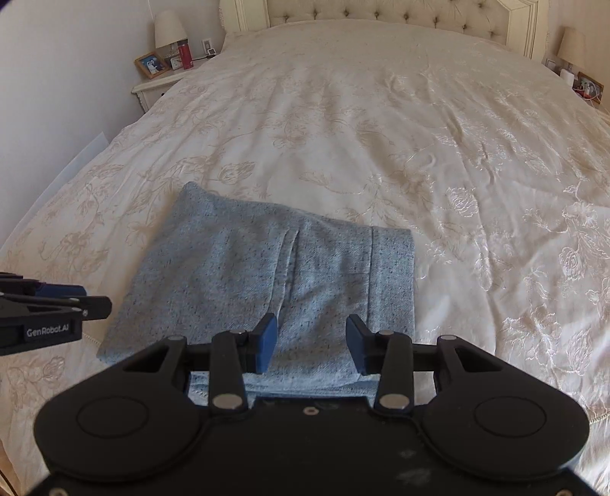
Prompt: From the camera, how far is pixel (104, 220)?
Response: It's about 0.400 metres away.

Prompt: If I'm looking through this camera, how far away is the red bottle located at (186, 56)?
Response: Estimated at 1.176 metres.

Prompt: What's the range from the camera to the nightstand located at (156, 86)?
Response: Maybe 1.243 metres.

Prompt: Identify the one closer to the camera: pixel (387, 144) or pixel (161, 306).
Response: Pixel (161, 306), it seems.

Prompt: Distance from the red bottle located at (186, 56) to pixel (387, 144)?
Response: I get 1.418 metres.

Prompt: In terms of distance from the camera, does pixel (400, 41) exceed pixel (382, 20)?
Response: no

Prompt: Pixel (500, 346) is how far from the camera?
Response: Its depth is about 0.236 metres.

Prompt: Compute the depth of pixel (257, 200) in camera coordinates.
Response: Around 0.387 metres.

